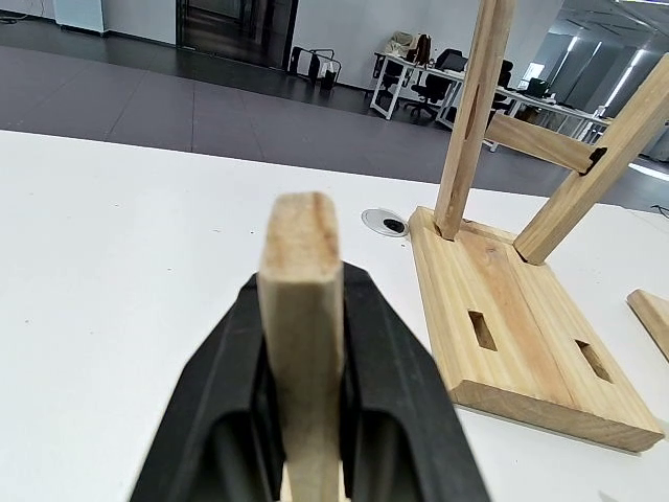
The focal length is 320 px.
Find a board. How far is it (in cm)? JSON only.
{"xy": [518, 355], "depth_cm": 22.9}
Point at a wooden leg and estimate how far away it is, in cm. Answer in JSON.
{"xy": [467, 159], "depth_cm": 31.6}
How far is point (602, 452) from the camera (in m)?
0.203
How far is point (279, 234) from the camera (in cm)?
6.6
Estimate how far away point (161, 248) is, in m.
0.262
